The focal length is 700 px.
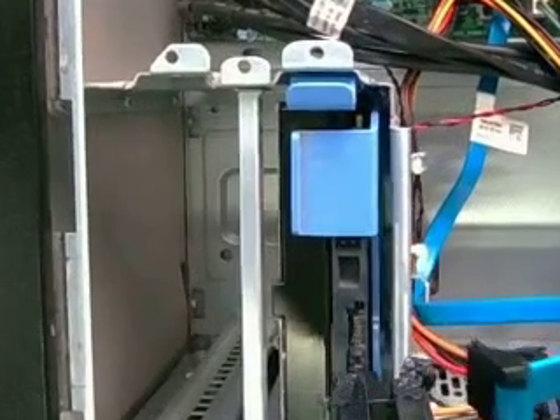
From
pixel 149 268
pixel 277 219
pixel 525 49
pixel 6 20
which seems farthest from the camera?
pixel 149 268

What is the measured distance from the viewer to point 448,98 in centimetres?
31.0

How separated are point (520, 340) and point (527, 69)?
143 mm

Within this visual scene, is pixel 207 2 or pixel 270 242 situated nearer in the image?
pixel 270 242

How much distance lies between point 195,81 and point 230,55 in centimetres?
13.9

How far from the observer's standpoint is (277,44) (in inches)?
12.33

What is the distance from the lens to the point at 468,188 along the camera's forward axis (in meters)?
0.256

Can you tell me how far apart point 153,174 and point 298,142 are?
0.433ft

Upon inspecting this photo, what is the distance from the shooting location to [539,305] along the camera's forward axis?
0.212m

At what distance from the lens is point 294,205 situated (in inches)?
6.72

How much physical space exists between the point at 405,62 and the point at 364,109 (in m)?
0.074

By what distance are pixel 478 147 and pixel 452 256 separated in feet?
0.277

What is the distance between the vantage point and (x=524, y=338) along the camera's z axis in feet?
1.074

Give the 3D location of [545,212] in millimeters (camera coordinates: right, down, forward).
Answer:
(123, 1, 315)

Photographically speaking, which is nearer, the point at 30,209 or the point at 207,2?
the point at 30,209

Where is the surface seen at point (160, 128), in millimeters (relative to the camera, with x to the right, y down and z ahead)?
(-50, -34, 294)

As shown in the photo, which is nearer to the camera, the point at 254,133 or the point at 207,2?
the point at 254,133

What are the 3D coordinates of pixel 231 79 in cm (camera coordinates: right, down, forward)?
(-1.2, -3.2, 16.9)

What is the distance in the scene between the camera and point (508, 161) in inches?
12.37

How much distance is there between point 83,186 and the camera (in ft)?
0.559

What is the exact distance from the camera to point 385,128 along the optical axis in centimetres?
17.7

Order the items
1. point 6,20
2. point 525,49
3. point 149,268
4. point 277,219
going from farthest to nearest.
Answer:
point 149,268 → point 525,49 → point 277,219 → point 6,20

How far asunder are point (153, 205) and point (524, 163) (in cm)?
16.7
